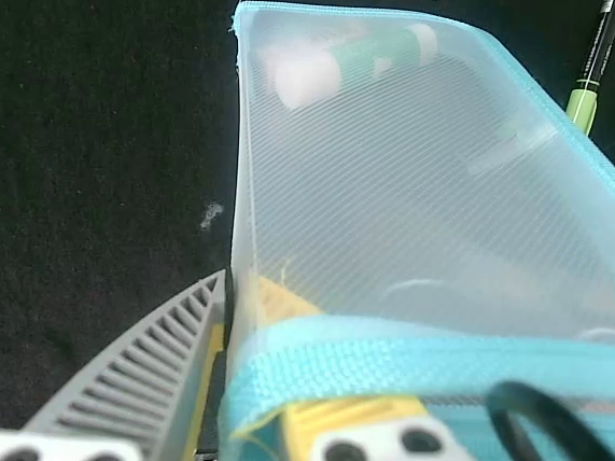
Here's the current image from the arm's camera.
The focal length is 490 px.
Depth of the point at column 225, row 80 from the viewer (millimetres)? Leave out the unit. 272
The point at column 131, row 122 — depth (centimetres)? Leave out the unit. 27.7
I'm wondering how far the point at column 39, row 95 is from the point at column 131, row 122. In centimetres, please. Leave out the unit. 5.4
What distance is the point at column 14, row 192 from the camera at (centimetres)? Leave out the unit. 27.7
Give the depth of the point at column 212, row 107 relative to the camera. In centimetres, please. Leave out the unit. 27.4
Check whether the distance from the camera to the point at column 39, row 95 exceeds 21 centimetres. yep
